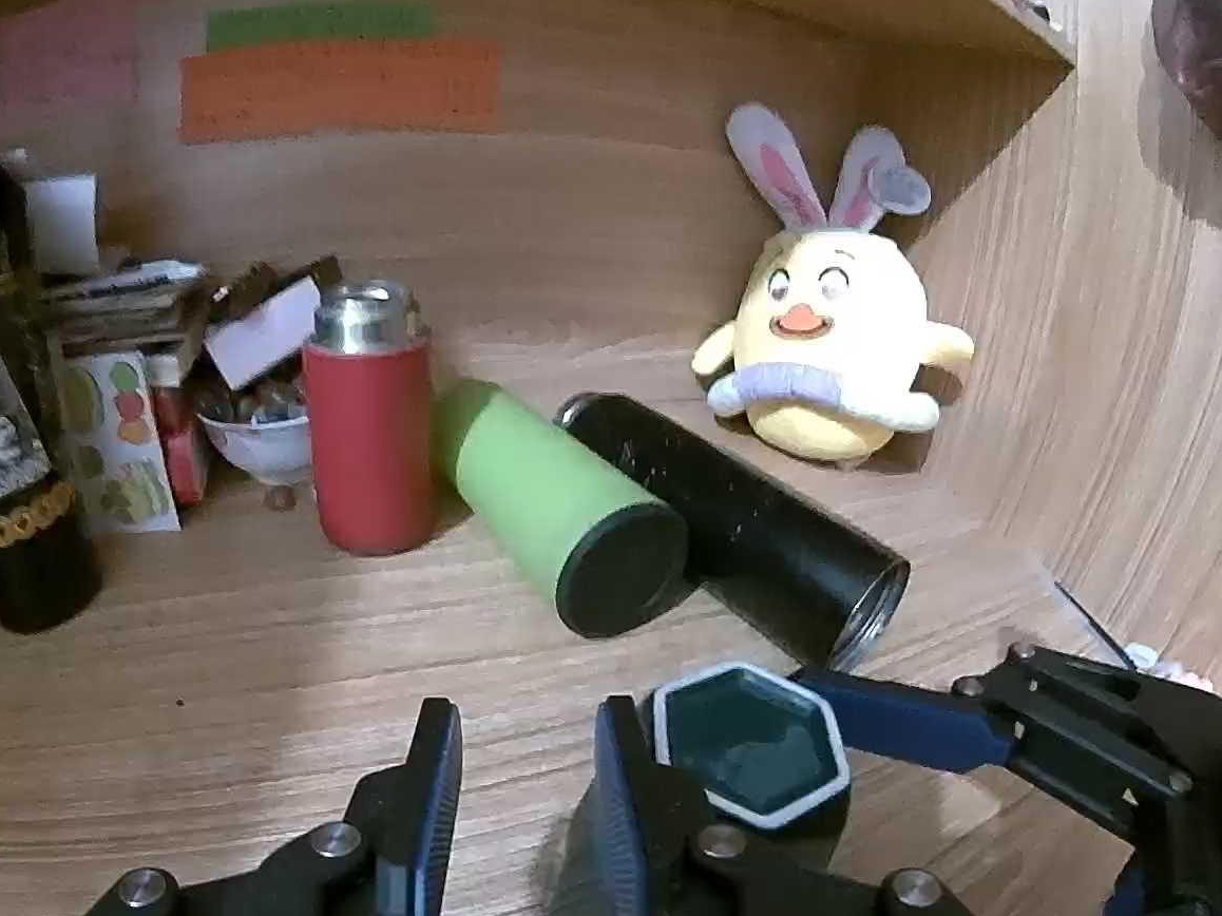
Q: To centre the red flask by extending the frame, which side should I extend, left or right?
A: left
Q: If you pull the red flask toward the centre of the photo, on which side of it are you, right or left?
A: right
Q: In pixel coordinates where y counts downward from the top row, which of the plush chick or the wine bottle seen at [17, 508] has the larger y value?
A: the wine bottle
Q: To keep a tool well away from the wine bottle seen at [17, 508], on which side of the plush chick should it wait, left or right in the image?
A: right
Q: Which would a tape measure from the camera show a bigger reading for, the red flask or the plush chick?
A: the plush chick
Q: Reading the photo left to right like a line of English text, do you come to the plush chick after or before the photo's centre?
A: after
